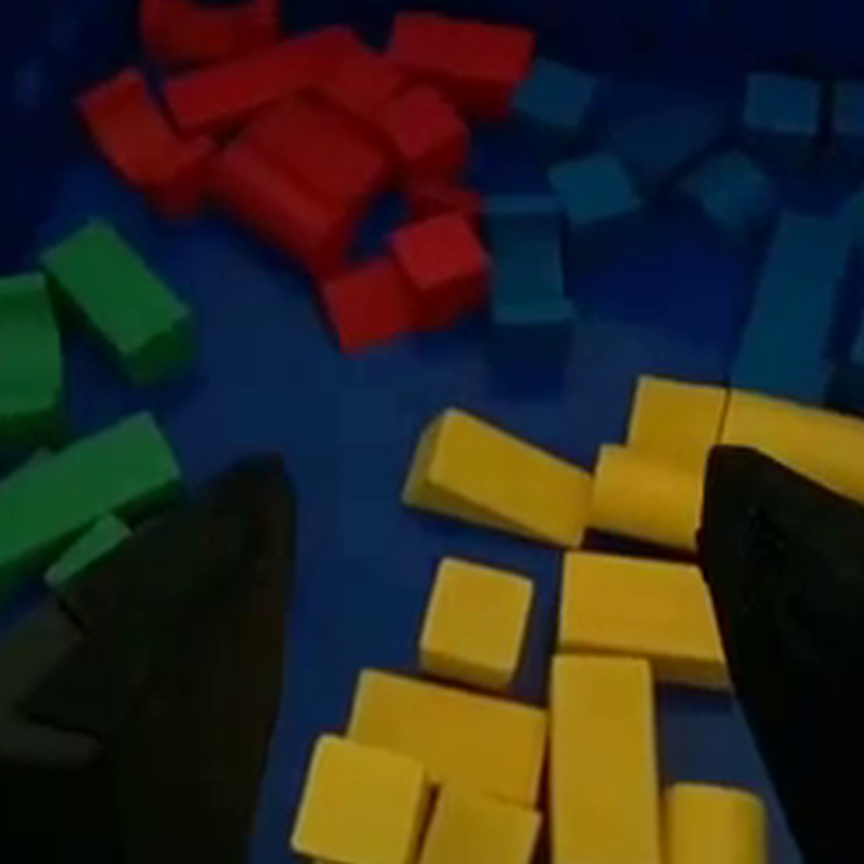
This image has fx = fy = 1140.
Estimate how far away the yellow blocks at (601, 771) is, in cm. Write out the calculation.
Actual size ≈ 3.0 cm
Opposite edges: (550, 771), (655, 771)
Size in the image = 655 − 550 = 105 px
Distance from the camera = focal length × actual size ÷ size in the image = 1140 × 3.0 ÷ 105 = 32.6 cm
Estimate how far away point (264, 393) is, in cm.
43.1
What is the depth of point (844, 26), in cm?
44.3
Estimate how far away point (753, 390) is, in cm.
40.4
